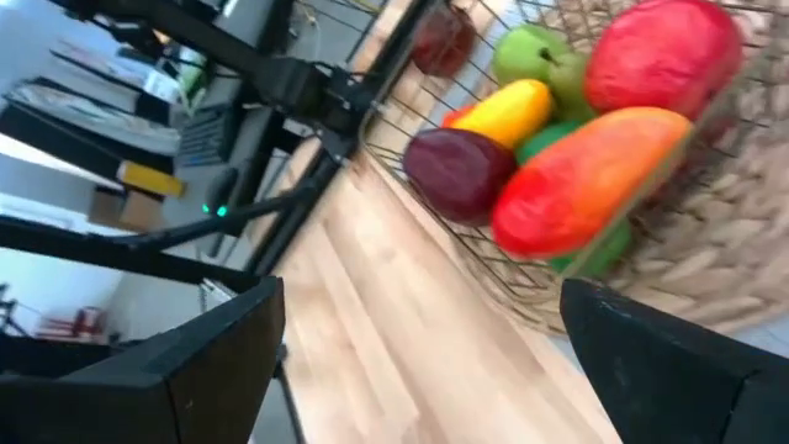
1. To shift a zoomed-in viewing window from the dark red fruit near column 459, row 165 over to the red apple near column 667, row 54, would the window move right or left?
right
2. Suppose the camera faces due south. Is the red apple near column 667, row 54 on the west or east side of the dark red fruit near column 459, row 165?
west
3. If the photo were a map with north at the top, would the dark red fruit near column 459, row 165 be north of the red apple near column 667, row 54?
no
